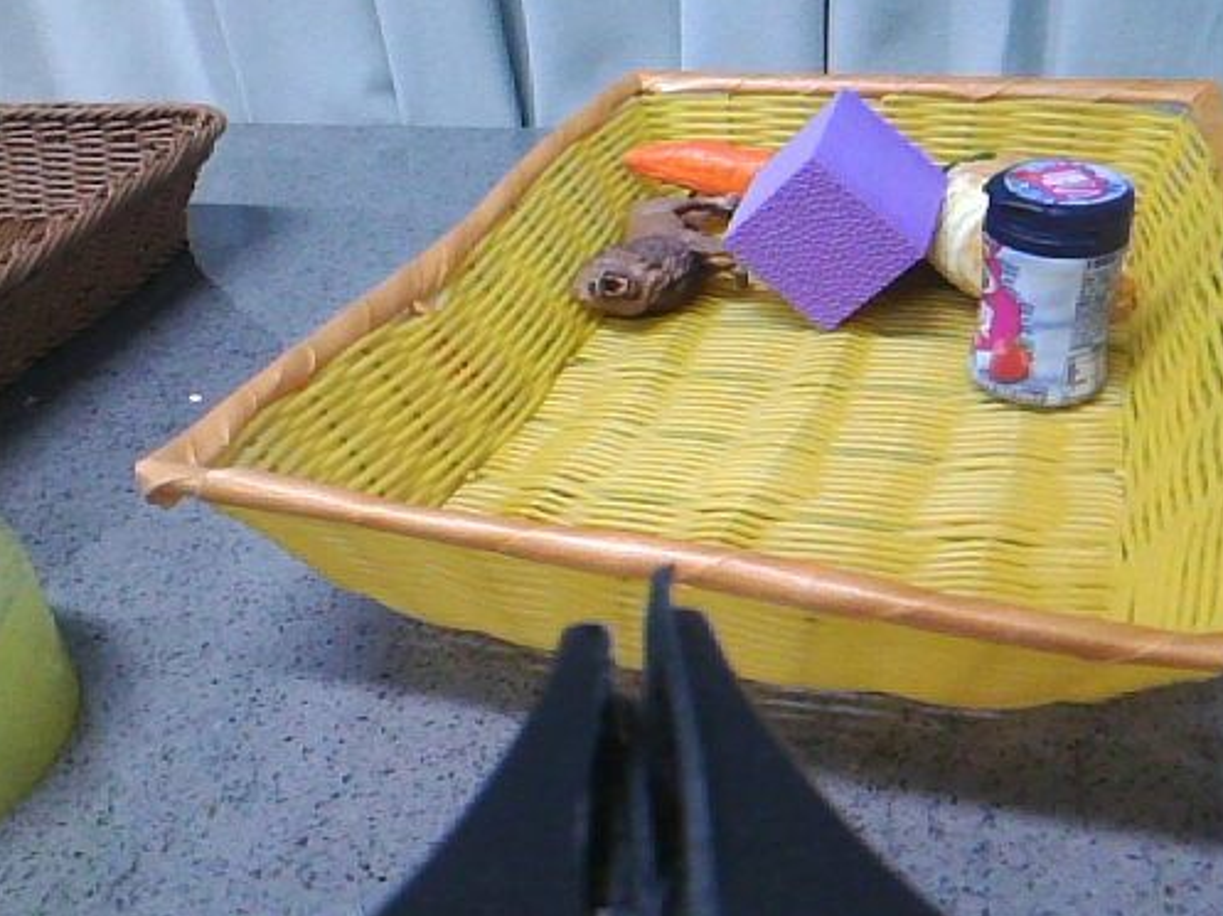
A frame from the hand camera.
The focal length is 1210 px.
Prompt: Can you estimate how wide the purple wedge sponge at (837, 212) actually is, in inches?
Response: About 3.1 in.

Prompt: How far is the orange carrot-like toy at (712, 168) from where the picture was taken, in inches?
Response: About 22.0 in.

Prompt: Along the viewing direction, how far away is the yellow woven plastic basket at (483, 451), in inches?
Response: About 17.3 in.

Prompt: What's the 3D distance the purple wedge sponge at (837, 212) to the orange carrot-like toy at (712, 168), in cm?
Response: About 10.8 cm.

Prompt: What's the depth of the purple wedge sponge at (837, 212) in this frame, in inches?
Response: About 18.3 in.

